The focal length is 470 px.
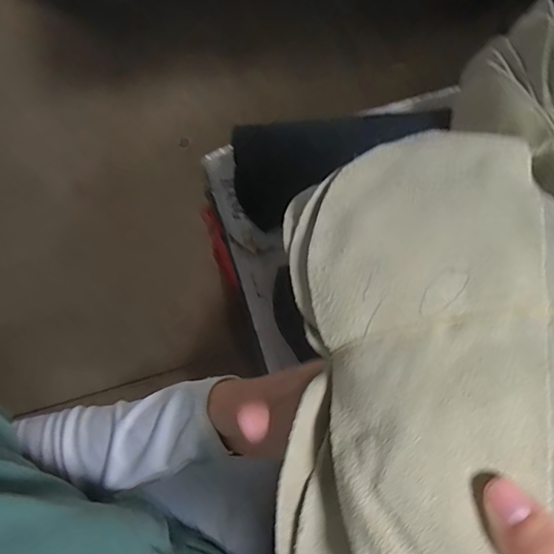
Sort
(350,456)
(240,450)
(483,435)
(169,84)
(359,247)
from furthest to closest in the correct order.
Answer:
(169,84), (240,450), (359,247), (350,456), (483,435)

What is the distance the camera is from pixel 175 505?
48.4 centimetres

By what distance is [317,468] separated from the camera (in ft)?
0.644

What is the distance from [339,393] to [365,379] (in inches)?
0.61

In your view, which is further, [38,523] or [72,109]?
[72,109]

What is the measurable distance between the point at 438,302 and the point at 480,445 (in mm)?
55

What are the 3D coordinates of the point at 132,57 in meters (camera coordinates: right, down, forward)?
(-0.528, -0.795, 1.935)

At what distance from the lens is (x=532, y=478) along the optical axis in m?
0.146

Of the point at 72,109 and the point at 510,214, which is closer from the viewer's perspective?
the point at 510,214

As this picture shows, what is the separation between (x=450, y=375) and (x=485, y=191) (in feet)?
0.262

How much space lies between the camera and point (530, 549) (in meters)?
0.132

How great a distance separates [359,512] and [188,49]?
1999 mm

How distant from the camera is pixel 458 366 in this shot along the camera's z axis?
0.167 metres

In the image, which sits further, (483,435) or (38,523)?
(38,523)

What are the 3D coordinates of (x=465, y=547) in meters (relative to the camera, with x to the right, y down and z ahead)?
(0.064, 0.092, 0.146)

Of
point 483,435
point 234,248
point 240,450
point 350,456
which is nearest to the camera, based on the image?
point 483,435

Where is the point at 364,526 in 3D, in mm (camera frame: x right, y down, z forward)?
(33, 94, 164)

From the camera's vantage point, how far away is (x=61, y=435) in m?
0.352

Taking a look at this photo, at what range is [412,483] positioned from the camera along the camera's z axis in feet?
0.524

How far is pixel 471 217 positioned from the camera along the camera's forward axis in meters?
0.192

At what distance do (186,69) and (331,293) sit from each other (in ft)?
6.186

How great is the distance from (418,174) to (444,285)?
0.189ft

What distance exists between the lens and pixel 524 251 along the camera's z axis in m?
0.176
